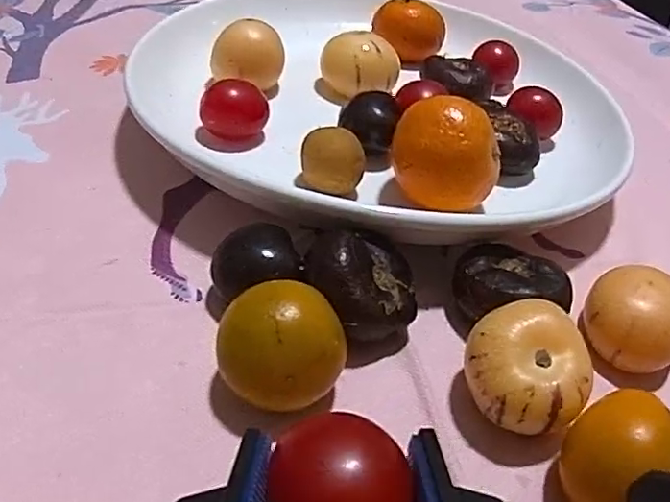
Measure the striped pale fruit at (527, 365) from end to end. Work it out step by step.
True size ≈ 3.9 cm
Endpoints: (505, 306), (552, 432)
Size in pixels = sqrt((552 - 505)^2 + (432 - 306)^2) = 134 px
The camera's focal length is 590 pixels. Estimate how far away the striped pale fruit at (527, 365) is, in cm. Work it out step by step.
Distance from the camera = focal length * true size / size in pixels = 590 * 3.9 / 134 = 17.2 cm
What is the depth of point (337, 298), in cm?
18.0
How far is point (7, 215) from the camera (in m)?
0.223
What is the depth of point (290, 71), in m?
0.321
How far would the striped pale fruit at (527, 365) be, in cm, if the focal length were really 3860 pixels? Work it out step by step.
Distance from the camera = focal length * true size / size in pixels = 3860 * 3.9 / 134 = 112.3 cm
